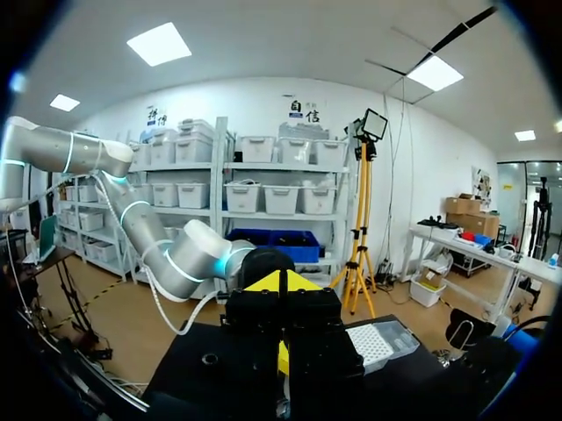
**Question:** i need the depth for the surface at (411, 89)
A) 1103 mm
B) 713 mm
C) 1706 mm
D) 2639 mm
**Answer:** C

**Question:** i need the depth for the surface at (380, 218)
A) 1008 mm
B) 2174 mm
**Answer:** B

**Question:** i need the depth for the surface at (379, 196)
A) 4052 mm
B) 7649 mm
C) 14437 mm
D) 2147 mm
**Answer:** D

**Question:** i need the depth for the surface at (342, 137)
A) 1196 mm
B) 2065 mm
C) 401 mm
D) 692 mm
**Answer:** B

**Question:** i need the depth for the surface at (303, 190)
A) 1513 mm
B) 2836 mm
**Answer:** A

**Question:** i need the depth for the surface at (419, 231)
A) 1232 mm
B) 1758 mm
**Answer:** B

